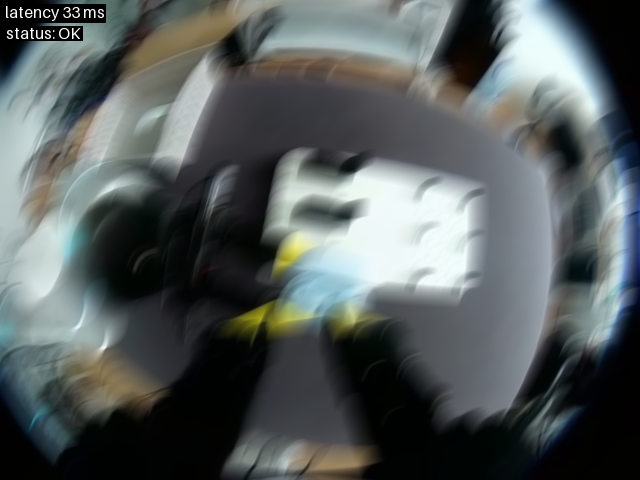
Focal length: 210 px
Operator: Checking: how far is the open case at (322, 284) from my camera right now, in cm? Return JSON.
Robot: {"result_cm": 11.7}
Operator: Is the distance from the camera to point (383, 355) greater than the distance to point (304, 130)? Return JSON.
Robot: {"result": false}
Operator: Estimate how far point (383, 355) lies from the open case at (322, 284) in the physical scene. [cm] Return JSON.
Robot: {"result_cm": 5.9}
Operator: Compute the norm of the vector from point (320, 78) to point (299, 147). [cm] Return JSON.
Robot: {"result_cm": 15.3}
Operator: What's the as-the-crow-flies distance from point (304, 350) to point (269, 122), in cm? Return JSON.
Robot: {"result_cm": 33.6}
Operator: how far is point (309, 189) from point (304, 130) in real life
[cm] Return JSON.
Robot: {"result_cm": 9.7}
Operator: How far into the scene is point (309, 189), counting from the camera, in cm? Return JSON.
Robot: {"result_cm": 26.8}
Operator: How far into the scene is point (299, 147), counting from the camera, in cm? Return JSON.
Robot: {"result_cm": 28.4}
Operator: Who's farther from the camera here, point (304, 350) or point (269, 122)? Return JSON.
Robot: {"result": "point (269, 122)"}
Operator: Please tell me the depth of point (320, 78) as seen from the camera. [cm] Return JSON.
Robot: {"result_cm": 29.7}
